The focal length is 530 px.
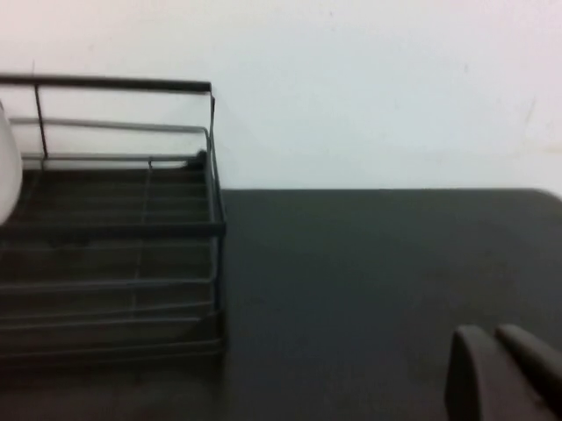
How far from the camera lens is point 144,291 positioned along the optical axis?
19.40 inches

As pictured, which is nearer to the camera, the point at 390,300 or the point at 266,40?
the point at 390,300

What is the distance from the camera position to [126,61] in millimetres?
612

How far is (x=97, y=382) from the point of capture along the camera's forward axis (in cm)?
41.0

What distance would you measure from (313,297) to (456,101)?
346 millimetres

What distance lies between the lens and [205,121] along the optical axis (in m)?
0.668

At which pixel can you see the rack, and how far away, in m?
(132,237), 0.371 m

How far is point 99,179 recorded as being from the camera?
2.096 ft

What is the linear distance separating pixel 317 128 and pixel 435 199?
0.181 m

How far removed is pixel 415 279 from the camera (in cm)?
55.5

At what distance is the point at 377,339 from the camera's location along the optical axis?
47.7 cm

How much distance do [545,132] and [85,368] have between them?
0.645 m

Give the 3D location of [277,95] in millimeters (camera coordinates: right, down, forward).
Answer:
(-2, -156, 653)

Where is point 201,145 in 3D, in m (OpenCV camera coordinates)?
(-0.100, -0.099, 0.682)

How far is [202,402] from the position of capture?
0.406m

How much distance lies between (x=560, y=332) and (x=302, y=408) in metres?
0.273

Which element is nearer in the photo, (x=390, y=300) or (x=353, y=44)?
(x=390, y=300)

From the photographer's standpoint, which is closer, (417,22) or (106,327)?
(106,327)
